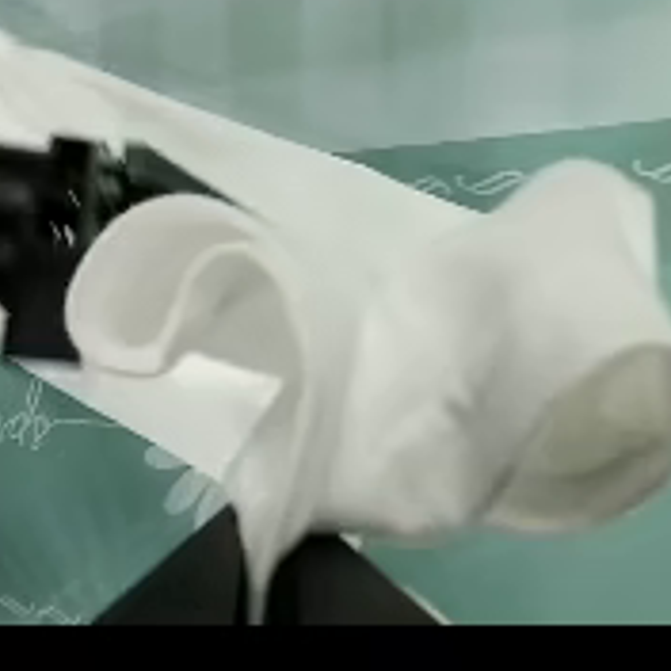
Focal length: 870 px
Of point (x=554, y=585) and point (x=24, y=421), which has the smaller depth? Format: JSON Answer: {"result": "point (x=554, y=585)"}
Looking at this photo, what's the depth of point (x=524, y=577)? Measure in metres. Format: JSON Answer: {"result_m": 0.377}
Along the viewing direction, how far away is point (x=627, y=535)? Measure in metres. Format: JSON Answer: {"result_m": 0.359}
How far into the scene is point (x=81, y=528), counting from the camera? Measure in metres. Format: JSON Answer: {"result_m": 0.472}
